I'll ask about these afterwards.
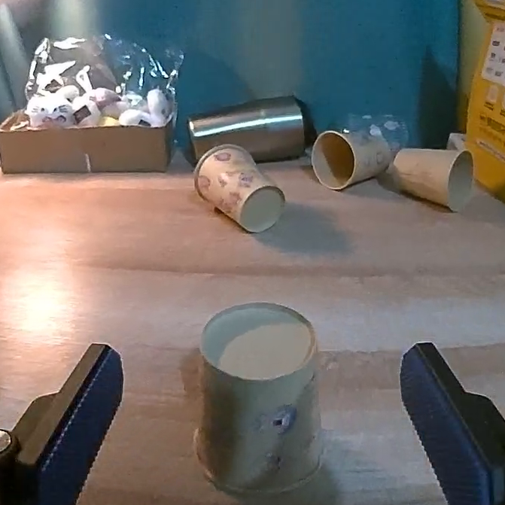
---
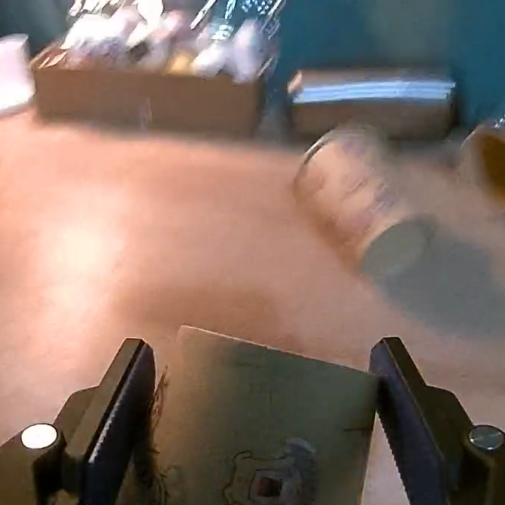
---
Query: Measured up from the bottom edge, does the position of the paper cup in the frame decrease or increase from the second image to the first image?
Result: Decrease
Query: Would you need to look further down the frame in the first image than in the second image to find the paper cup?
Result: Yes
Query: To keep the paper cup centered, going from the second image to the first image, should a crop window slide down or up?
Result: Down
